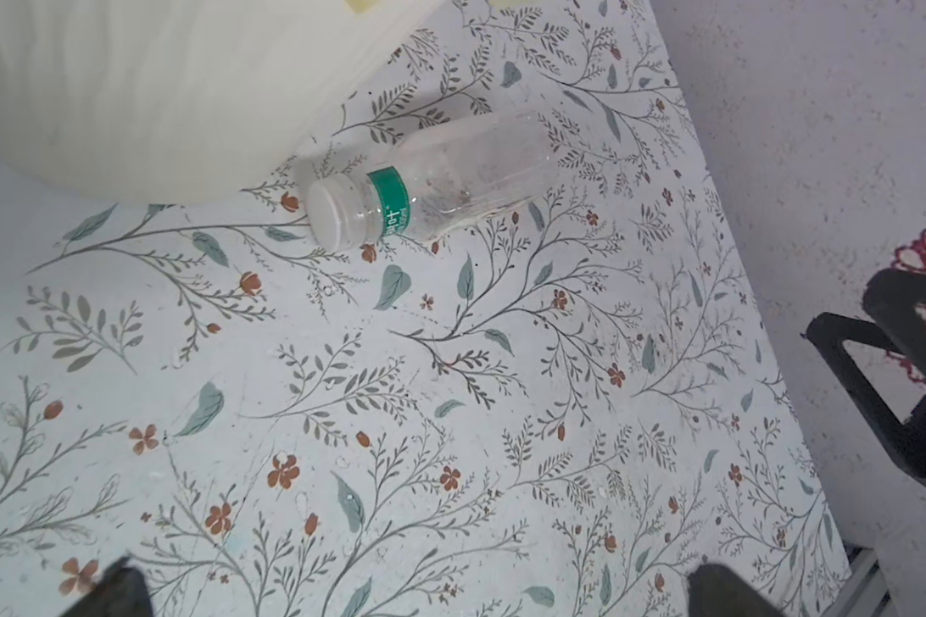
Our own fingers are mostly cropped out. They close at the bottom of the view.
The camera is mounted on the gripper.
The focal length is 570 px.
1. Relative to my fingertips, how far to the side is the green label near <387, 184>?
19 millimeters left.
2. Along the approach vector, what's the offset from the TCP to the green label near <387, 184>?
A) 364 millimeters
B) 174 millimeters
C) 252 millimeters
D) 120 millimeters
C
